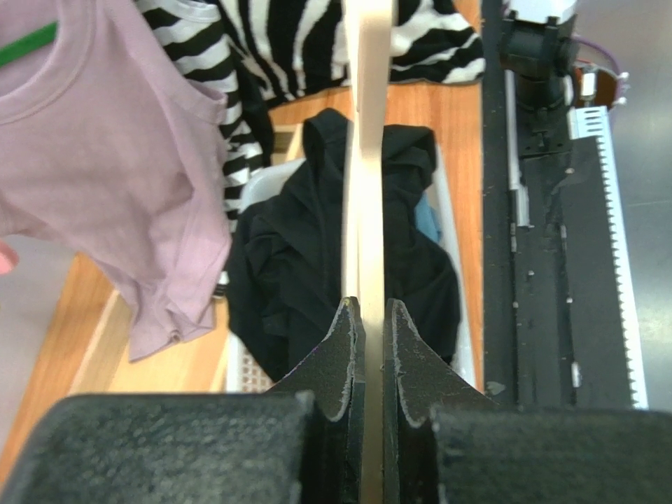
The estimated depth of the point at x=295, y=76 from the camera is 0.758 m.
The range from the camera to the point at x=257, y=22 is 0.697 m.
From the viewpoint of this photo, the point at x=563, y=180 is 0.560 m away.
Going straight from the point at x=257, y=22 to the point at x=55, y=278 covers 0.538 m.
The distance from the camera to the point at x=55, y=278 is 0.808 m.
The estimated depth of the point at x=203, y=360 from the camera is 0.650 m.
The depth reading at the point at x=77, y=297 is 0.796 m.
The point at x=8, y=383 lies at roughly 0.732 m from the camera.
